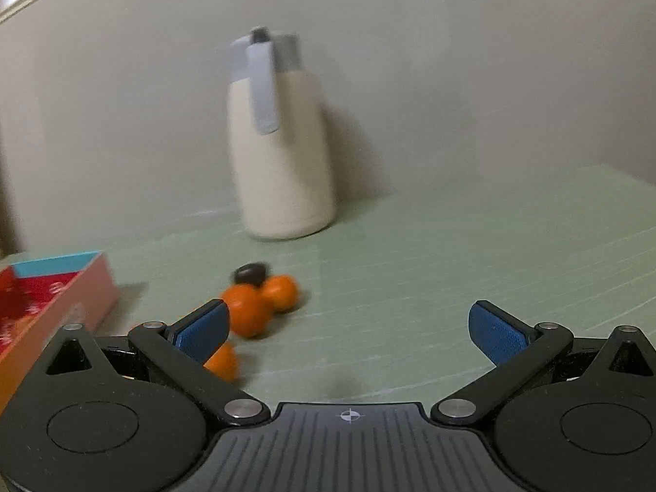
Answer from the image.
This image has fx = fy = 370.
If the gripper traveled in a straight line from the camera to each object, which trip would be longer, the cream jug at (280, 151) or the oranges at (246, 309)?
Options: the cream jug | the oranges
the cream jug
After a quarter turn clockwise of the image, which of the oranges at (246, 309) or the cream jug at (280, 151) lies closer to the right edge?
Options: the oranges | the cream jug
the cream jug
